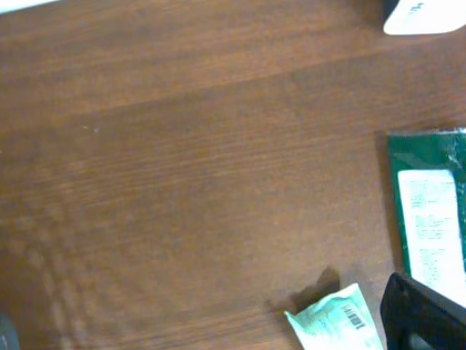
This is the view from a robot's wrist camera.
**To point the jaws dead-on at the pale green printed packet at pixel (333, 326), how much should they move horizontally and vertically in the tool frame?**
14.5 centimetres to the right, 20.5 centimetres down.

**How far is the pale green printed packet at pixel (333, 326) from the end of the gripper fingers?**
Approx. 30.5 centimetres.

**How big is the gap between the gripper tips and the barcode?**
Approx. 31.7 centimetres.

